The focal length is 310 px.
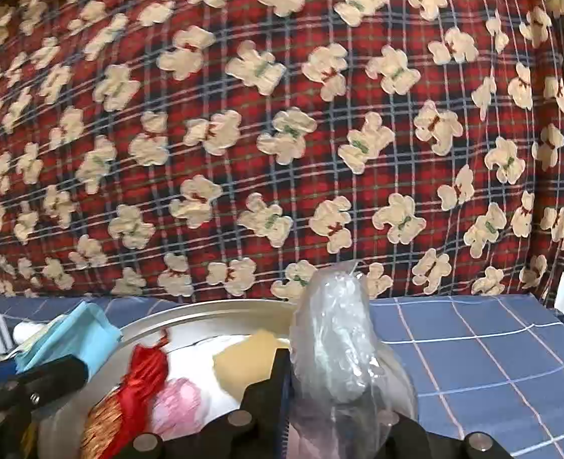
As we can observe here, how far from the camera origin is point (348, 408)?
0.07 m

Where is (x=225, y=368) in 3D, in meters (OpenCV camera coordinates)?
(-0.049, 0.115, 0.239)

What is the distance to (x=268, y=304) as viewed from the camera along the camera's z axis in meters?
0.31

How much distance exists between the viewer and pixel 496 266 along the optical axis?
413 millimetres

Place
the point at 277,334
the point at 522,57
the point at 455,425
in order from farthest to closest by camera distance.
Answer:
the point at 522,57 > the point at 277,334 > the point at 455,425

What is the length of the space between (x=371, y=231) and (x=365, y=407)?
1.200 feet

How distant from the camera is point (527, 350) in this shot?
27.1 centimetres

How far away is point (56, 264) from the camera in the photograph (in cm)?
44.4

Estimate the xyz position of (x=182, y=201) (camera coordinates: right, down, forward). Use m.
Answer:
(-0.137, -0.042, 0.413)

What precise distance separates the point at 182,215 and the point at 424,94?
373 millimetres

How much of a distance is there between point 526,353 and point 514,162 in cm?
28.6

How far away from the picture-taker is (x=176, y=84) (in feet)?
1.20

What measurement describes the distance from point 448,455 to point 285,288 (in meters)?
0.40

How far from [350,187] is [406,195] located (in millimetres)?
80

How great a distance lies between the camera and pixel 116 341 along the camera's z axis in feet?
0.48

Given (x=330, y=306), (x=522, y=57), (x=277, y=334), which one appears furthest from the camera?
(x=522, y=57)

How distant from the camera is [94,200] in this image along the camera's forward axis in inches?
16.12

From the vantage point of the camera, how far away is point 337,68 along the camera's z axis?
363 millimetres

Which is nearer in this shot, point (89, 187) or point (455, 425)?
point (455, 425)

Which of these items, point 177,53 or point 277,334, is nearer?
point 277,334

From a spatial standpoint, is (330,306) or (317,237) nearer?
(330,306)

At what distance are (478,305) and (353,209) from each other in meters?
0.24

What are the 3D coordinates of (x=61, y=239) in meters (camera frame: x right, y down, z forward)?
(-0.376, 0.000, 0.428)
